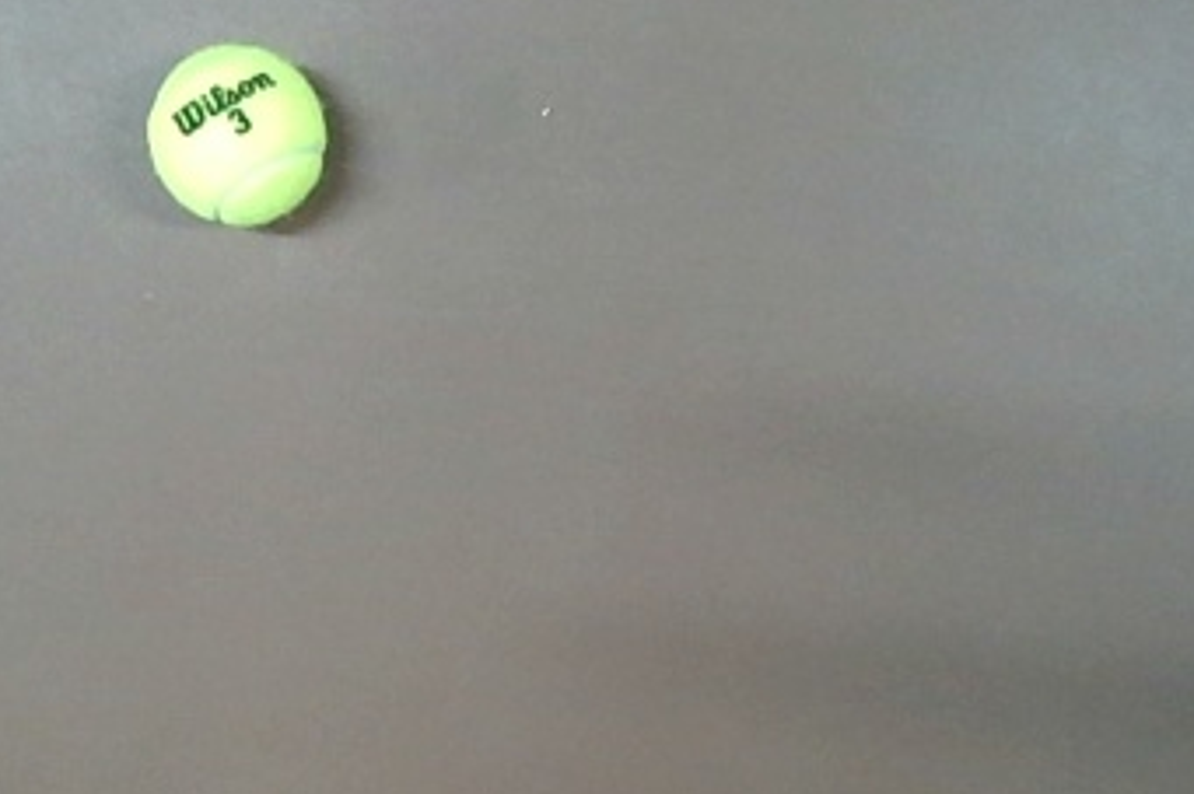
Not the length, the width: how wide is the tennis ball seen at (236, 124) in centimetres?
Answer: To grasp the tennis ball seen at (236, 124), the gripper must open about 6.7 centimeters.
distance camera the tennis ball seen at (236, 124)
Report lengths in centimetres.
Answer: The distance between the camera and the tennis ball seen at (236, 124) comes out to 50.7 centimeters.
